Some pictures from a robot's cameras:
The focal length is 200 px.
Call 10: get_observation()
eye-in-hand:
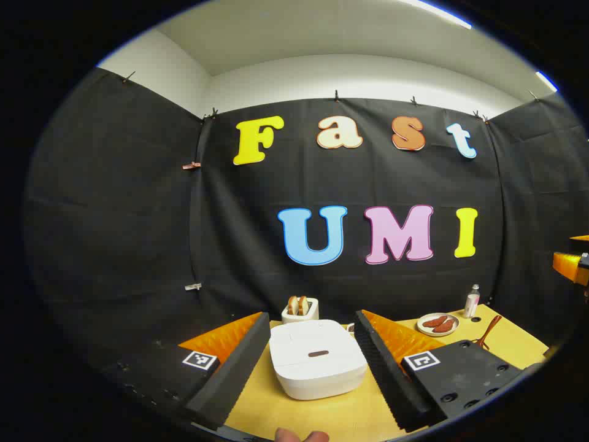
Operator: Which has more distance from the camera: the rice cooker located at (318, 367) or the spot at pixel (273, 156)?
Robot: the spot at pixel (273, 156)
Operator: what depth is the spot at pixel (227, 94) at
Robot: about 110.9 cm
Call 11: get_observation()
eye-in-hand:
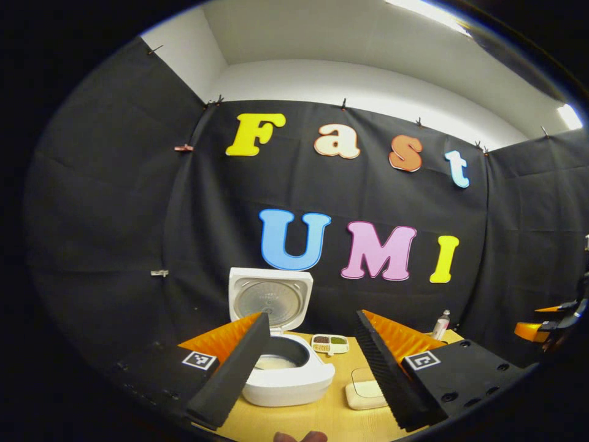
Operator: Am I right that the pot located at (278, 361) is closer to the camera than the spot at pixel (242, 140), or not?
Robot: yes
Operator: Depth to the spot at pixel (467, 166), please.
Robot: about 85.0 cm
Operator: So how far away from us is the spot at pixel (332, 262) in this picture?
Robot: about 87.7 cm
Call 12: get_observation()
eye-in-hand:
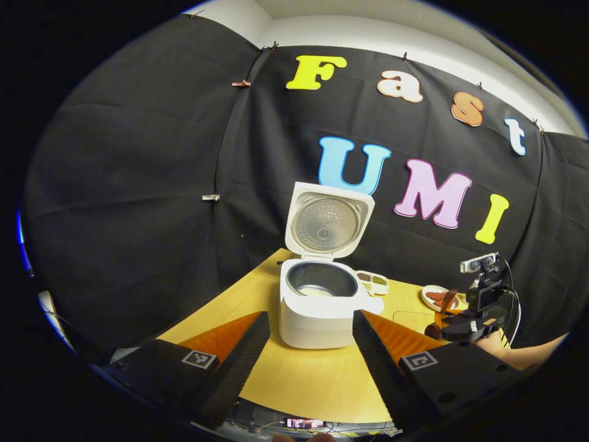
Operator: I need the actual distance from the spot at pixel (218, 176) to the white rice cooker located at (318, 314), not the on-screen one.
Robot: about 87.5 cm
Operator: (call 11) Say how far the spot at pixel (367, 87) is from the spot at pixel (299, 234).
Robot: about 132.3 cm
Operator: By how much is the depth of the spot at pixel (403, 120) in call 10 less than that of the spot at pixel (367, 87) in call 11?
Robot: 20.9 cm
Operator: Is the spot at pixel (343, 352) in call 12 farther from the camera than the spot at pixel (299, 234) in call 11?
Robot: no
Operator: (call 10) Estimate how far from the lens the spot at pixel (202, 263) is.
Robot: about 95.7 cm
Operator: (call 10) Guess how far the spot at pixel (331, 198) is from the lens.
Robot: about 92.8 cm
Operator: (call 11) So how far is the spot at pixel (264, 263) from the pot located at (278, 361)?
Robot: about 52.0 cm
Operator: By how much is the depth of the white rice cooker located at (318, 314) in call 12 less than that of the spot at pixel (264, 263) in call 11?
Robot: 56.0 cm
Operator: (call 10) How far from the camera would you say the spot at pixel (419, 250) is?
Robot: about 81.1 cm
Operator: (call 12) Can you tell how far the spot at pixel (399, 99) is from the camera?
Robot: about 68.2 cm
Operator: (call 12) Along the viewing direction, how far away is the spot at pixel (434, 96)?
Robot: about 60.1 cm
